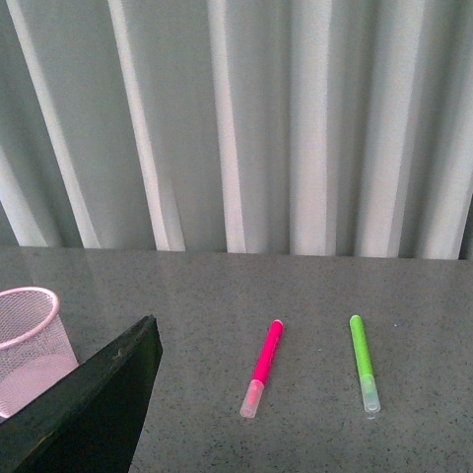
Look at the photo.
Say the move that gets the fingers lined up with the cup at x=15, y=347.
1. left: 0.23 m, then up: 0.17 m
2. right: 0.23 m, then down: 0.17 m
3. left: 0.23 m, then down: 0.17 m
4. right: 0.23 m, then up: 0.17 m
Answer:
3
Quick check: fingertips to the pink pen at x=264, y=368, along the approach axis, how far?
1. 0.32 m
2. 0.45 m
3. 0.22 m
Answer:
3
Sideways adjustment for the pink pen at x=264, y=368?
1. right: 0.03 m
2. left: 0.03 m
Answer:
2
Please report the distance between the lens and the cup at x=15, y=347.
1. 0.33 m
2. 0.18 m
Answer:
1
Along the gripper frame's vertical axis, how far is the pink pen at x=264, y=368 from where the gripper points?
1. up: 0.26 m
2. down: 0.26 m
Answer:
2
